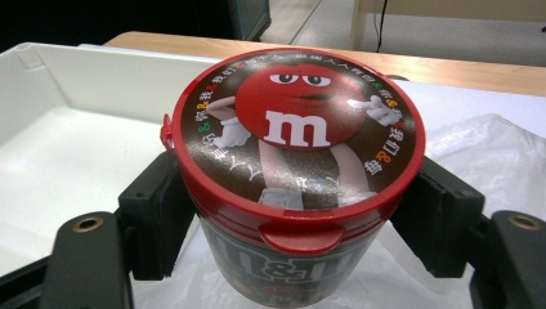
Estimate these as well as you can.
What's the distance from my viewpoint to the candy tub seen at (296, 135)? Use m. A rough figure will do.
about 0.07 m

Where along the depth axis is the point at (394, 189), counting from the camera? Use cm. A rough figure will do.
about 6 cm

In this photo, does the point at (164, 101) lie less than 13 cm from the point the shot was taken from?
no

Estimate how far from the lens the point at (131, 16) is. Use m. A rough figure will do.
about 1.08 m

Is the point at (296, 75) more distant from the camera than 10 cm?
no

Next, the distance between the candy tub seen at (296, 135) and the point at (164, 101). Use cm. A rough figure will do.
about 27 cm

